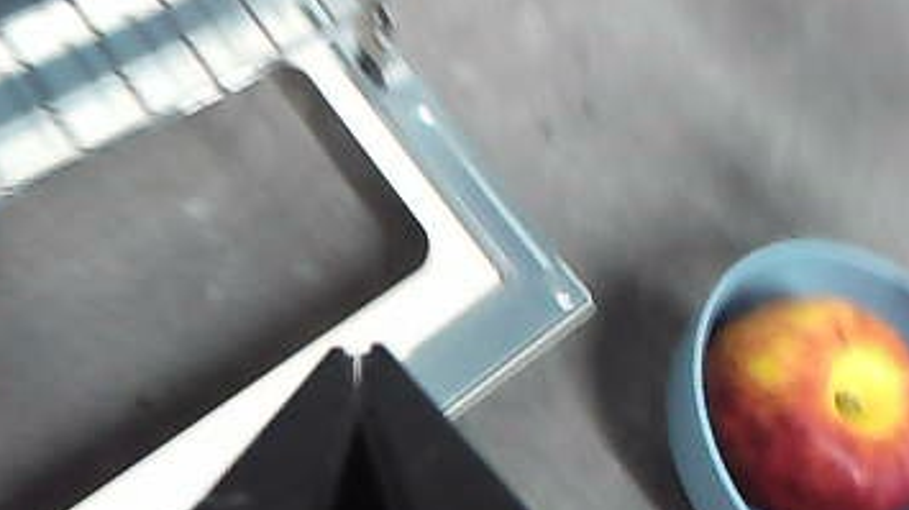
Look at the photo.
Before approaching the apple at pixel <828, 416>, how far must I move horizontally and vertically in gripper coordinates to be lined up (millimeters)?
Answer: Right by 151 millimeters, down by 159 millimeters.
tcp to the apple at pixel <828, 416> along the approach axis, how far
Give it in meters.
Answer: ~0.213 meters.
